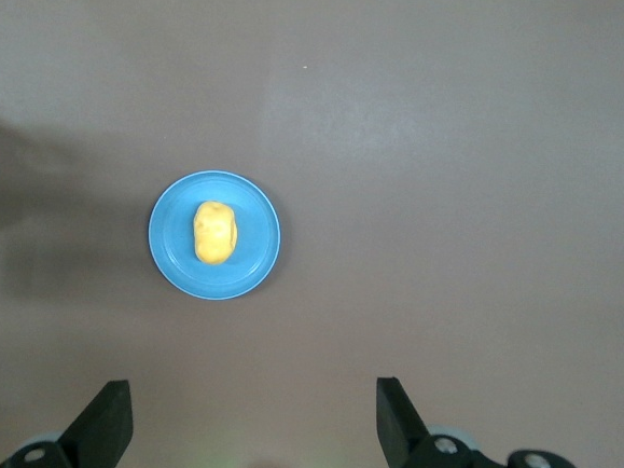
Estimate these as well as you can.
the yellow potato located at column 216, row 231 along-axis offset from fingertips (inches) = 17.3
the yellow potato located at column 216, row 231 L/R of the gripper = left
